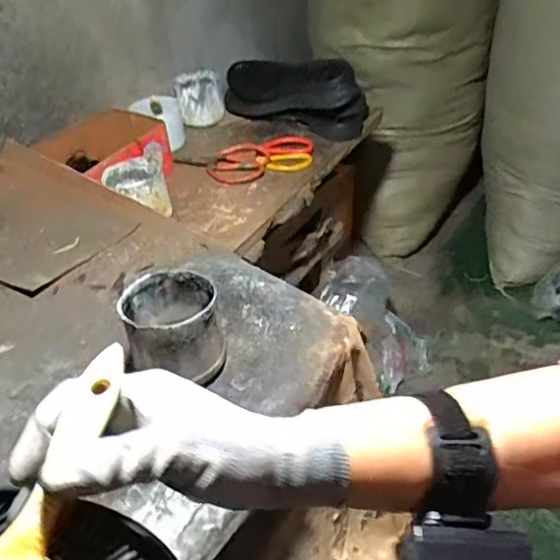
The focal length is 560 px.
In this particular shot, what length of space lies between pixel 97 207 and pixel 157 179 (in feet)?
0.321

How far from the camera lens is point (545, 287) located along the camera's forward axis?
1.300 meters

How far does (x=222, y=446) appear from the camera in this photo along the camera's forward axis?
279 mm

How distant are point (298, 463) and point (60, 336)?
42.7cm

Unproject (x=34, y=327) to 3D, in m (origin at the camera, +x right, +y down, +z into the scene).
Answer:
(-0.279, 0.054, 0.648)

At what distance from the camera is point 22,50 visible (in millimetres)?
844

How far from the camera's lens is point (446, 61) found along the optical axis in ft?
4.625

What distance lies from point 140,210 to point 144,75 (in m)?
0.450

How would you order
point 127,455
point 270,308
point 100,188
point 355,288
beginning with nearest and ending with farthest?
point 127,455
point 270,308
point 100,188
point 355,288

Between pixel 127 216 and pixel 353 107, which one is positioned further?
pixel 353 107

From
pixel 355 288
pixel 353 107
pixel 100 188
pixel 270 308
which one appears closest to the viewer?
pixel 270 308

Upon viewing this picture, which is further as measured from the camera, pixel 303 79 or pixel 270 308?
pixel 303 79

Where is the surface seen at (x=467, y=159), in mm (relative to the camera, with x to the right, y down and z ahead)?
(532, -343, 1593)

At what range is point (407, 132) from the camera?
1469 mm

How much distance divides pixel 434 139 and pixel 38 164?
106.7 centimetres

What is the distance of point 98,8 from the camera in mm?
1006

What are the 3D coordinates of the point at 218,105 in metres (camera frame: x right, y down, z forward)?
(-0.128, -0.362, 1.174)

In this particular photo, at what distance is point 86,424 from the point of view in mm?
272

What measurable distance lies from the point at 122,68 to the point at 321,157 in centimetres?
42.1

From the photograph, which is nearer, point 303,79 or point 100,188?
point 100,188

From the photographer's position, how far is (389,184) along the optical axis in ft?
5.124

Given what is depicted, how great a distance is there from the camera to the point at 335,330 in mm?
602

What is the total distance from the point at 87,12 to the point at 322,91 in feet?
1.411
